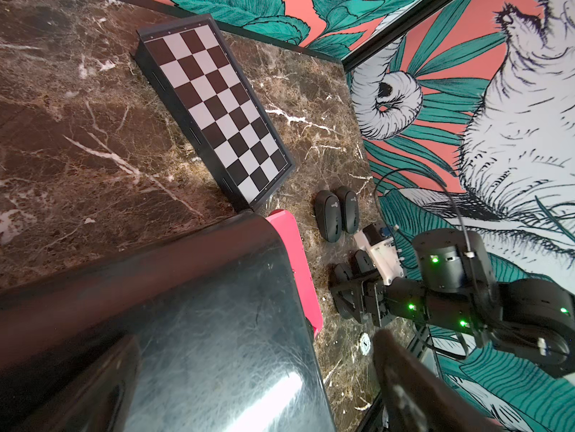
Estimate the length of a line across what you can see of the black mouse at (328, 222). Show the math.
Physical span ≈ 9.6 cm
Edge pixels: (324, 190), (332, 242)
Apparent span = sqrt((332 - 324)^2 + (242 - 190)^2) = 53 px
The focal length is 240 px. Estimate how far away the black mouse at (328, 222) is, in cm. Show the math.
Depth = focal length * physical span / apparent span = 240 * 9.6 / 53 = 43.5 cm
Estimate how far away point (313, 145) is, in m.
0.512
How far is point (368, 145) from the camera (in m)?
0.724
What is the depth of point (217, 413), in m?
0.116
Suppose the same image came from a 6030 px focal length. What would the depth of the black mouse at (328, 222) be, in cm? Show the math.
Depth = focal length * physical span / apparent span = 6030 * 9.6 / 53 = 1092.2 cm
